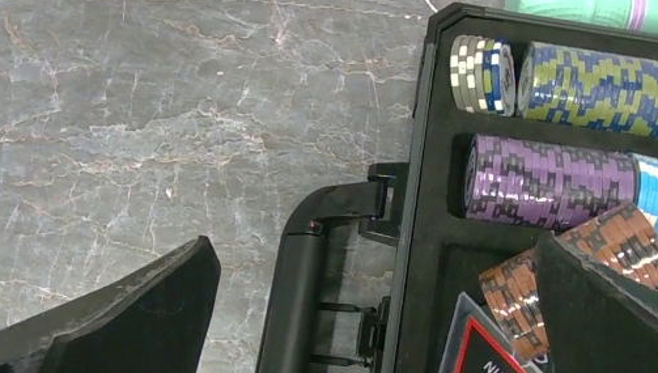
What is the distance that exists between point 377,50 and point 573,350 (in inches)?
9.58

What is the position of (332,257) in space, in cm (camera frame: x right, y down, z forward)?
(0.3, 3.6, 29.4)

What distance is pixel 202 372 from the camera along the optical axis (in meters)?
0.28

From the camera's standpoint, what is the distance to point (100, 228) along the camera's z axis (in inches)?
12.13

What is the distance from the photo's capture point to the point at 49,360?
0.08m

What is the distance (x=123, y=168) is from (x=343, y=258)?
130 millimetres

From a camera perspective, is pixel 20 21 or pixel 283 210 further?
pixel 20 21

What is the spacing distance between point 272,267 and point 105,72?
0.15m

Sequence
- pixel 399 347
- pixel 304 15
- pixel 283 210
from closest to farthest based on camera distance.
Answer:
1. pixel 399 347
2. pixel 283 210
3. pixel 304 15

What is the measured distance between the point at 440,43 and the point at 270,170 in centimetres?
11.2

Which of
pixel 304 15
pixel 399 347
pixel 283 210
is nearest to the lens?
pixel 399 347

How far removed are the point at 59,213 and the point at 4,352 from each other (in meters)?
0.25

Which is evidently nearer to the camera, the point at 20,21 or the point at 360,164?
the point at 360,164

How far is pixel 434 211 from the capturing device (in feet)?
0.81

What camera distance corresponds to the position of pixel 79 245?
306mm

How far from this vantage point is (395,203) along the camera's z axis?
0.25 meters

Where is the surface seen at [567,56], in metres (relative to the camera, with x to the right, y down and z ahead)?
(0.109, -0.059, 0.249)

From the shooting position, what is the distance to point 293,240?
279 millimetres

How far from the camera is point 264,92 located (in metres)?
0.33

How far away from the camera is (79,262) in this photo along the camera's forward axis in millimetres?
303

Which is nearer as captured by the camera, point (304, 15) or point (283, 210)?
point (283, 210)

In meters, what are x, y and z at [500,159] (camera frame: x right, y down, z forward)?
(0.073, -0.012, 0.235)
